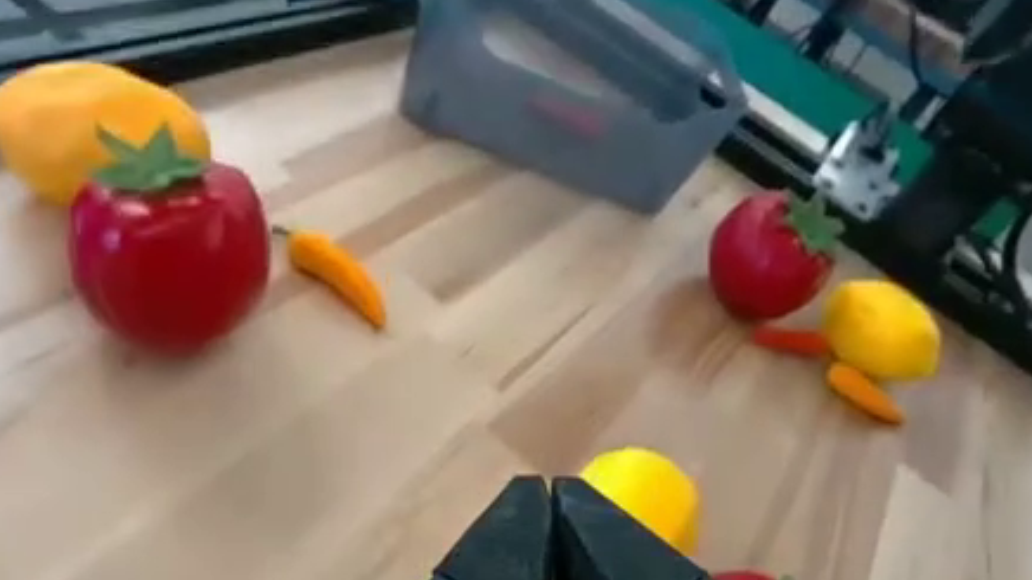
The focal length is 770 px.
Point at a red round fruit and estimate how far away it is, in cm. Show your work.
Location: (777, 233)
Endpoints: (755, 321), (785, 194)
Size in pixels = √((785 − 755)² + (321 − 194)²) = 130 px
Actual size ≈ 7.0 cm
Distance = focal length × actual size ÷ size in pixels = 770 × 7.0 ÷ 130 = 41.5 cm
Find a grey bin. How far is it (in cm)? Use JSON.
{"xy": [540, 41], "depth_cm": 59.4}
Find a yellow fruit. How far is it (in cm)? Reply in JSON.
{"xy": [46, 107], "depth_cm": 26.8}
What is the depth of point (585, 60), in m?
0.598
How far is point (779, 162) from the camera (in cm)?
57.0
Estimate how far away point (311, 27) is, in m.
0.451
